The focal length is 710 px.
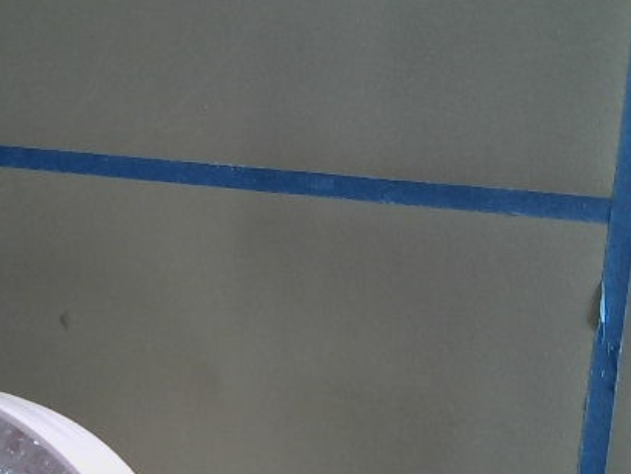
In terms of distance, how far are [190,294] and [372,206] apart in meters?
0.089

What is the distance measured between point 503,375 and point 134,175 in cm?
18.3

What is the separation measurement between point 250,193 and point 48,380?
0.128 m

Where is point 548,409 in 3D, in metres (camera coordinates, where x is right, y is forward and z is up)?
(0.093, 0.287, -0.070)

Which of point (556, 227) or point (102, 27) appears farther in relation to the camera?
point (102, 27)

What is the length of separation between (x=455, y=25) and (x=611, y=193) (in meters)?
0.094

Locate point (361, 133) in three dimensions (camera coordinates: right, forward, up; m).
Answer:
(0.020, 0.310, 0.044)

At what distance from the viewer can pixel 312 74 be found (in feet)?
1.035

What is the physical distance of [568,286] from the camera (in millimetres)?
290

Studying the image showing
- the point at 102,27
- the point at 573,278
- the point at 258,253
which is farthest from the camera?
the point at 102,27

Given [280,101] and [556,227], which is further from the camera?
[280,101]

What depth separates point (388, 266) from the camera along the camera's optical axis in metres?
0.302

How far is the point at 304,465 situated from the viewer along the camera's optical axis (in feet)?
0.984

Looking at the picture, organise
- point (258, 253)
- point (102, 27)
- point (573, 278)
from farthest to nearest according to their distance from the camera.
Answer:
point (102, 27) → point (258, 253) → point (573, 278)

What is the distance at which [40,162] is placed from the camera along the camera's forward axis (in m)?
0.333

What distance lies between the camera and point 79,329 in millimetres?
322

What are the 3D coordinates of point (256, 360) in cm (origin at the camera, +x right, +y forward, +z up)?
(-2.6, 30.8, -5.4)

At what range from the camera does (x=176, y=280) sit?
317mm

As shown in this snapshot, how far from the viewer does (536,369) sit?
0.949ft

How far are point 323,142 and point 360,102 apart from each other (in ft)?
0.075

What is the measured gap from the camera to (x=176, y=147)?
12.69 inches

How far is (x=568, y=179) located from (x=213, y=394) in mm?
174

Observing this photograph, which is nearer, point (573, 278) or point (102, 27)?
point (573, 278)
